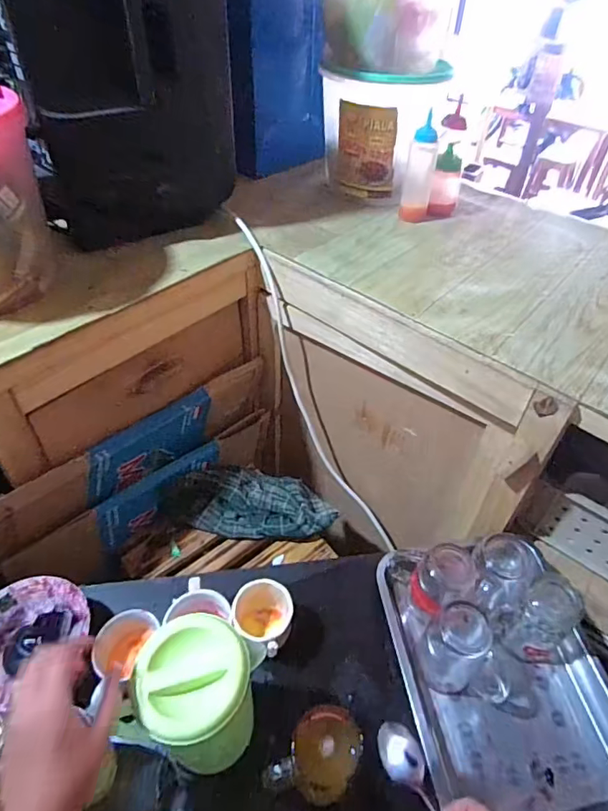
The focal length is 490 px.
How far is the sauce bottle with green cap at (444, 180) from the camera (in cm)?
98.3
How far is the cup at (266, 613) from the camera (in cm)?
66.1
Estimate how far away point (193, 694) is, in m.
0.481
